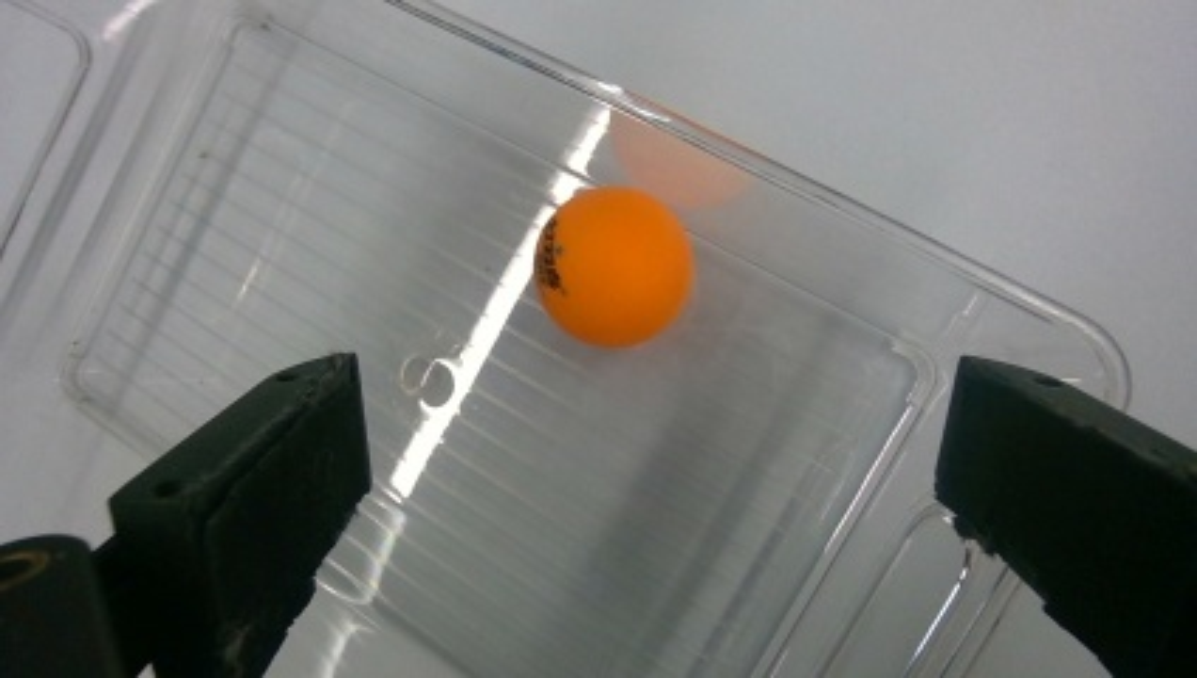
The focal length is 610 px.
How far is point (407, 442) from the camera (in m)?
0.189
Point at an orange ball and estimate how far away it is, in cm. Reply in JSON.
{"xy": [614, 247], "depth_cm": 13.5}
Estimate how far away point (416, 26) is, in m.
0.194
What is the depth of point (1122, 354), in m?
0.152
